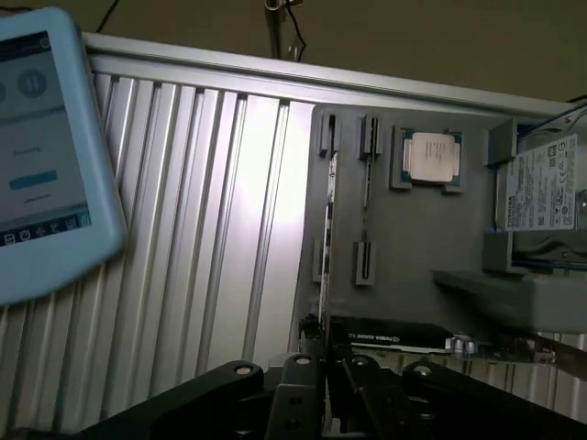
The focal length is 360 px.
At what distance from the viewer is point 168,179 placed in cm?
32.4

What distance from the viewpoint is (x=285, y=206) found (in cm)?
32.5

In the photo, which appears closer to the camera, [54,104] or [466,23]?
[54,104]

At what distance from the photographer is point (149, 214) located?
32.2 cm

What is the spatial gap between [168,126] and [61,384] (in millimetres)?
248

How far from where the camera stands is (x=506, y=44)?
1.278 metres

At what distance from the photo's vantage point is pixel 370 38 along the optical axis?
4.168ft

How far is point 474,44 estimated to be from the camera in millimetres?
1276

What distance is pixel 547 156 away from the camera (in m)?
0.246

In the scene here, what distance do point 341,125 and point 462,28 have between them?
128.1cm

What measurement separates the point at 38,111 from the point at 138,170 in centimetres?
8.7

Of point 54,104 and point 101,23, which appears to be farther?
point 101,23

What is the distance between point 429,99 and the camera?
1.095 feet

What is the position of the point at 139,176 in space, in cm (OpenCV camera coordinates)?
(-14.0, -4.4, 32.9)

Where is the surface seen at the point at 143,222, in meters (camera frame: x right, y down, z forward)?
(-0.133, -0.002, 0.321)

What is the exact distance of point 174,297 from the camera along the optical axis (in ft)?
1.051

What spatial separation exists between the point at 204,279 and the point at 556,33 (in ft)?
5.208

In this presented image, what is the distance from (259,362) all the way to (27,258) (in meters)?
0.207

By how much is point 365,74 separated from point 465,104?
0.098 m

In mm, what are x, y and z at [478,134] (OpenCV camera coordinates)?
(164, -80, 318)

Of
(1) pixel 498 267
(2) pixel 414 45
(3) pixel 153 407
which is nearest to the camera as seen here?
(3) pixel 153 407

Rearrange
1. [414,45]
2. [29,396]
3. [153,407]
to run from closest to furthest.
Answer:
[153,407] < [29,396] < [414,45]

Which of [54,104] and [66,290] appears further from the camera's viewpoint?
[66,290]
